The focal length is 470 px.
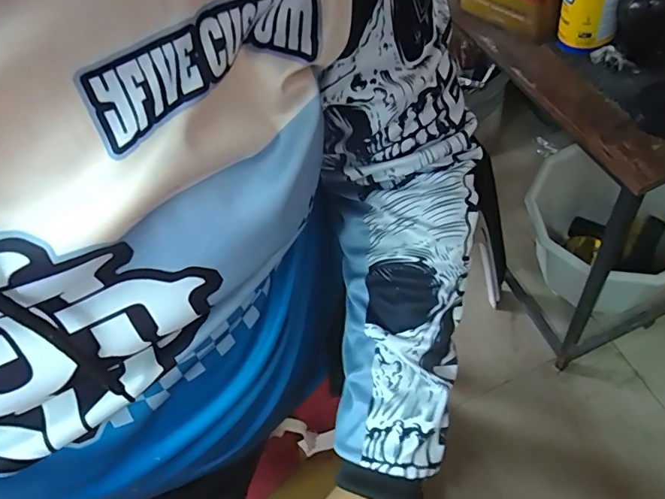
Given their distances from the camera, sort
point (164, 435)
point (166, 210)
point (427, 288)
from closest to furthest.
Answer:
point (166, 210), point (164, 435), point (427, 288)

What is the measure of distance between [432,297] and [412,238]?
1.58 inches

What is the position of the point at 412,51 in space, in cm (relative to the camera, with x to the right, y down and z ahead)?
(4.2, -10.4, 24.2)

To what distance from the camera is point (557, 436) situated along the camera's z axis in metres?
1.05

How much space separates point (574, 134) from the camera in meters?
0.57

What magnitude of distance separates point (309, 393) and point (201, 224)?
295mm

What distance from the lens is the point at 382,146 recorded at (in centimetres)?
27.5

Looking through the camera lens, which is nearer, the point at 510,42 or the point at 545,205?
the point at 510,42

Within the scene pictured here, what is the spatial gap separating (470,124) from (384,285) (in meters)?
0.12

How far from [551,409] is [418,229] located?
3.268 feet

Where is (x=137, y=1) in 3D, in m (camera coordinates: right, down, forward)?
(-0.058, -0.074, 0.143)

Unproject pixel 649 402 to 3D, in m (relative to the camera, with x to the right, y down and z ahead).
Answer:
(0.707, 0.340, 1.009)

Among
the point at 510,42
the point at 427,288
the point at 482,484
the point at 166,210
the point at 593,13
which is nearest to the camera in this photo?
the point at 166,210

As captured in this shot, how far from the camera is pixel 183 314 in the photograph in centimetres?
20.2

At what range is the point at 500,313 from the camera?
1.18 metres

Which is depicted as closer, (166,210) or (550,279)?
(166,210)

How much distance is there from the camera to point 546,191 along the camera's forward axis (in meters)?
1.21

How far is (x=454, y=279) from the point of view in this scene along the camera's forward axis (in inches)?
11.72

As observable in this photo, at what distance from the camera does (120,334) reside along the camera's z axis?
0.638 ft

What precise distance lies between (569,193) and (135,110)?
123.4cm

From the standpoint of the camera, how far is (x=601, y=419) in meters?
1.03

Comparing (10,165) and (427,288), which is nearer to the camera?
(10,165)
